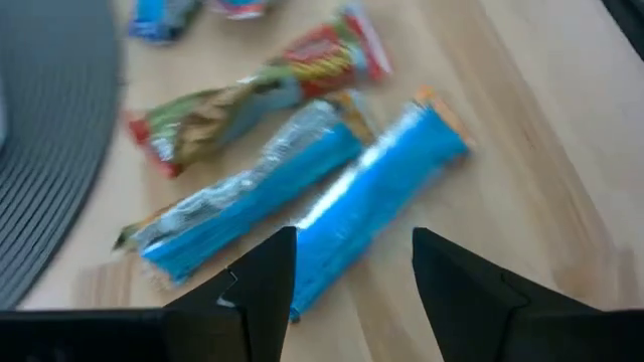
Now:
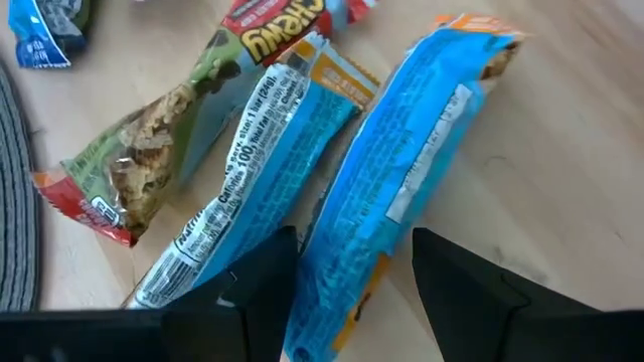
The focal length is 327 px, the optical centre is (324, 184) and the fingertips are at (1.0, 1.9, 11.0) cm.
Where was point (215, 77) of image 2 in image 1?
[266, 86]
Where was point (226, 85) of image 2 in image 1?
[272, 92]
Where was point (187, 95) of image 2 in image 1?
[244, 91]
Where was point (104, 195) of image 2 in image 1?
[168, 138]
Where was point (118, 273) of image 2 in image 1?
[151, 195]
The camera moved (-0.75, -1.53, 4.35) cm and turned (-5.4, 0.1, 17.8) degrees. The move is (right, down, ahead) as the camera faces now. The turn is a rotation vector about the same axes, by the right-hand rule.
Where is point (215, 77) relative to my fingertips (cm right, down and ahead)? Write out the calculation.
In image 1: (266, 86)
Lens distortion: small
Without the rotation = (266, 86) rotated by (5.4, -0.1, -17.8) degrees = (231, 75)
Parallax in x = 231 - 215 = 16 px
Pixels from centre = 231 - 324 = -93 px
Depth = (focal length · move right - pixels from centre · move ahead) / parallax = (327 · (-0.75) - (-93) · 4.35) / 16 = (-245.25 - (-404.55)) / 16 = 159.3 / 16 = 10.0 cm
Right of the camera = (x - centre x) · depth / focal length = (215 - 324) · 10.0 / 327 = -3.3 cm
Down from the camera = (y - centre y) · depth / focal length = (77 - 184) · 10.0 / 327 = -3.3 cm
Offset = (right, down, depth) - fingertips = (-3.3, -3.3, 10.0) - (1.0, 1.9, 11.0) = (-4.3, -5.2, -1.0) cm
Between the fingers? no
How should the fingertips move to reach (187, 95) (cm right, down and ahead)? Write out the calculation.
In image 1: (244, 91)
Lens distortion: small
Without the rotation = (244, 91) rotated by (5.4, -0.1, -17.8) degrees = (211, 87)
Parallax in x = 211 - 187 = 24 px
Pixels from centre = 211 - 324 = -113 px
Depth = (focal length · move right - pixels from centre · move ahead) / parallax = (327 · (-0.75) - (-113) · 4.35) / 24 = (-245.25 - (-491.55)) / 24 = 246.3 / 24 = 10.3 cm
Right of the camera = (x - centre x) · depth / focal length = (187 - 324) · 10.3 / 327 = -4.3 cm
Down from the camera = (y - centre y) · depth / focal length = (95 - 184) · 10.3 / 327 = -2.8 cm
Offset = (right, down, depth) - fingertips = (-4.3, -2.8, 10.3) - (1.0, 1.9, 11.0) = (-5.3, -4.7, -0.7) cm
Between the fingers? no
